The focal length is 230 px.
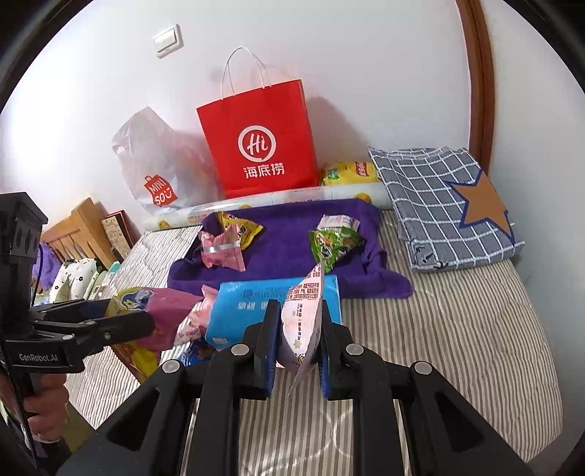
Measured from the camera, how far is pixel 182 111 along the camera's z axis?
1.593ft

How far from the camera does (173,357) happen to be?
0.880ft

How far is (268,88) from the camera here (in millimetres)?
347

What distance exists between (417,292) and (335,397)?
277 millimetres

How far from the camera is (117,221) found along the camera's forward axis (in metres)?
0.71

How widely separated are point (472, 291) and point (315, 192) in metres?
0.35

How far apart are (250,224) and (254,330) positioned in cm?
36.1

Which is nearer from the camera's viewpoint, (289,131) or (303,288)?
(303,288)

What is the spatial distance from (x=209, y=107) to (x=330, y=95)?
28.3 cm

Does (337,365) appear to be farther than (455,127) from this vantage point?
No

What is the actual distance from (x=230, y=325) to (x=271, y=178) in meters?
0.35

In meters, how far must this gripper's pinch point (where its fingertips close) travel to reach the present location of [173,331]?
0.10

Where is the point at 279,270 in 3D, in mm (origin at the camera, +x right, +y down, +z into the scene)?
(-29, 34, 365)

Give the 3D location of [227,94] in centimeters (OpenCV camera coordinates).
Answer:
(-17.9, -39.6, 45.8)

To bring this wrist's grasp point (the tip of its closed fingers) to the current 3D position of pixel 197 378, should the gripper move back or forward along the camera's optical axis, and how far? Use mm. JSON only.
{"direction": "back", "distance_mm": 63}

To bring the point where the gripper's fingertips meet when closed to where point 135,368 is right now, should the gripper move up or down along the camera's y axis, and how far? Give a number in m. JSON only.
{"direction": "down", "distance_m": 0.055}

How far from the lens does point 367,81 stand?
1.350 feet

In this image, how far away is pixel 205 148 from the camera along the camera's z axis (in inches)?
21.74

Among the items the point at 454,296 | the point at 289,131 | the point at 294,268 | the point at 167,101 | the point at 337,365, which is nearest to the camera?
the point at 337,365

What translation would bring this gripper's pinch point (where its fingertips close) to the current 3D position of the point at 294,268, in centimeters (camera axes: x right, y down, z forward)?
(-0.5, -0.5, 23.3)

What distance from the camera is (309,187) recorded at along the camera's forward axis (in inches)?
19.36

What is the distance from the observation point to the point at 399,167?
1.437 ft

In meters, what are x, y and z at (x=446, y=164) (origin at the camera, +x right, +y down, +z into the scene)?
(0.342, -0.194, 0.408)

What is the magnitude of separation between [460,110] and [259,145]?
0.54 meters

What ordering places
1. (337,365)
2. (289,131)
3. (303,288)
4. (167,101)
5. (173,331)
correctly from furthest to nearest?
(167,101) > (289,131) > (173,331) > (303,288) > (337,365)

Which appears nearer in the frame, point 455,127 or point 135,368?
point 135,368

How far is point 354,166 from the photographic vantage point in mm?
518
